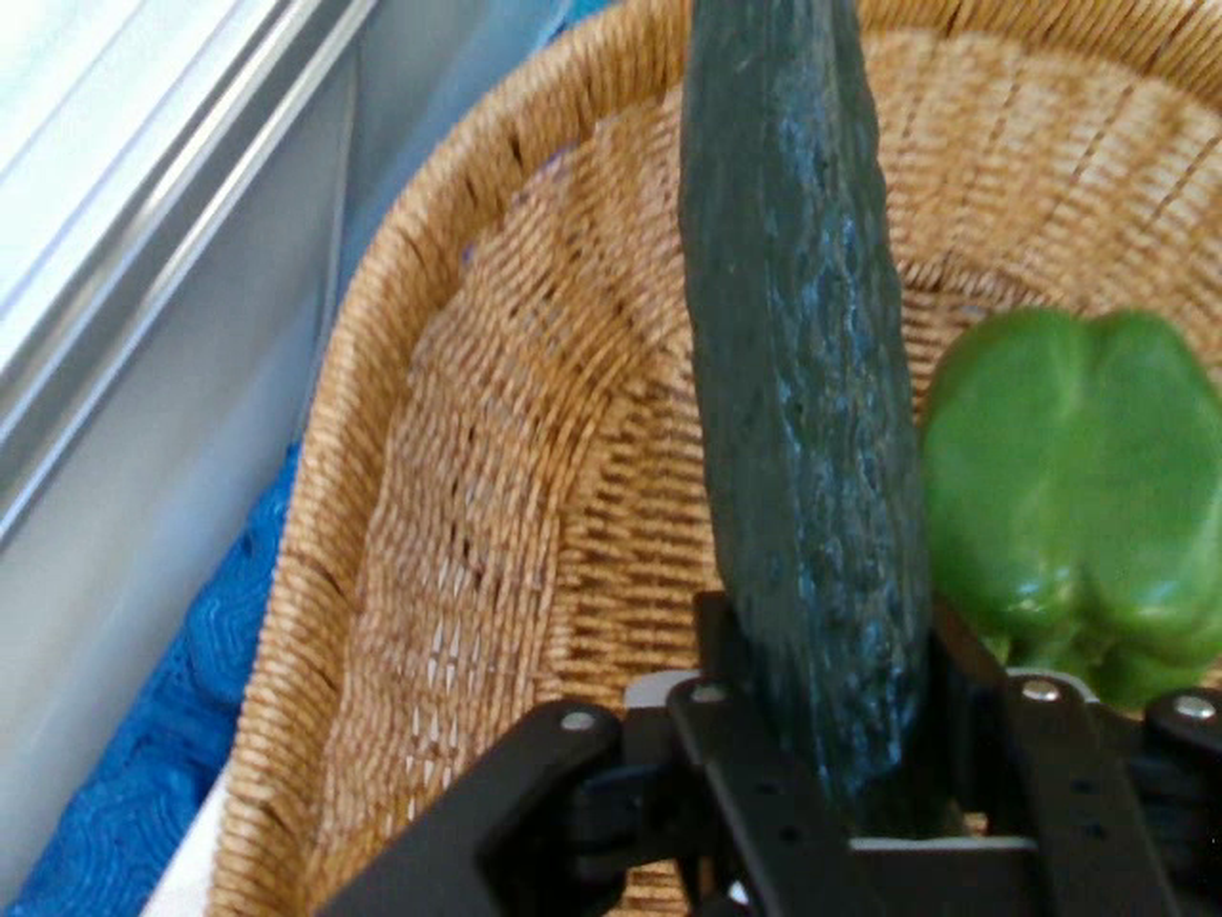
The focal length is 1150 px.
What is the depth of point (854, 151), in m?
0.146
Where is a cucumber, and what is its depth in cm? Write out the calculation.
Position in the image: (802, 383)
Endpoints: (703, 425), (912, 403)
Apparent size = sqrt((912 - 703)**2 + (425 - 403)**2) = 210 px
Actual size ~ 2.8 cm
Depth = focal length * actual size / apparent size = 1150 * 2.8 / 210 = 15.3 cm
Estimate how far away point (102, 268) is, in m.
0.366
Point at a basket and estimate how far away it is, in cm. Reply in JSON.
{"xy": [442, 575], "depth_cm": 26.3}
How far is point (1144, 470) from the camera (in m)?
0.221
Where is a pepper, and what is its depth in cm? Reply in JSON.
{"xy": [1079, 497], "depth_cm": 22.1}
